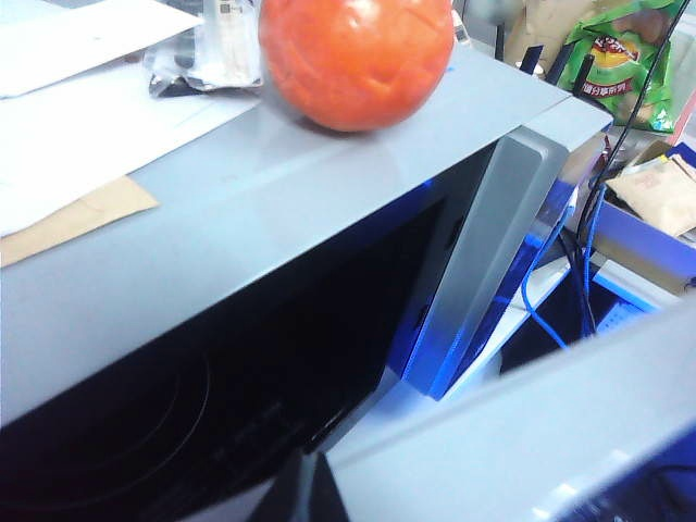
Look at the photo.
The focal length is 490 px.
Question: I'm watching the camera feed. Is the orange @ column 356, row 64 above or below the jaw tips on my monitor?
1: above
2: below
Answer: 1

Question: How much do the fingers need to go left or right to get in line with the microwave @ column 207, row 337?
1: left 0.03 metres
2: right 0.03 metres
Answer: 1

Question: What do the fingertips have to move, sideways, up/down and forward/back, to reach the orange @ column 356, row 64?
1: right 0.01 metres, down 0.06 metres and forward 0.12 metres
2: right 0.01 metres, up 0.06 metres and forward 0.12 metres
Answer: 2

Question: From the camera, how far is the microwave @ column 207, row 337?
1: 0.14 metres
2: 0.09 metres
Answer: 1

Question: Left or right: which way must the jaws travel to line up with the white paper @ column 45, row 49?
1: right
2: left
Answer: 2

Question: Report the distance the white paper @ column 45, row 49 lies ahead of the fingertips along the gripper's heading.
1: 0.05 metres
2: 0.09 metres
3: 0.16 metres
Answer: 3

